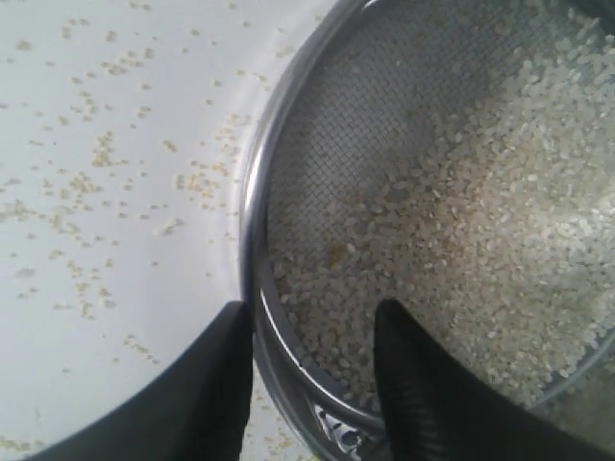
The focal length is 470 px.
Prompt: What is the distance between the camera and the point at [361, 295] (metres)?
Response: 0.191 m

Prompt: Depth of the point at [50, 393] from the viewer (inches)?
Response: 6.8 in

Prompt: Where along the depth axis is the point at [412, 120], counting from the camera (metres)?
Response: 0.183 m

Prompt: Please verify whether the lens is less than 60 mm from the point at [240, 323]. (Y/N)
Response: N

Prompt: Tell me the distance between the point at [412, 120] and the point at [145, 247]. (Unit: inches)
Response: 4.3 in

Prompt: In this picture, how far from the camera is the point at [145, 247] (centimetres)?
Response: 17.0 cm

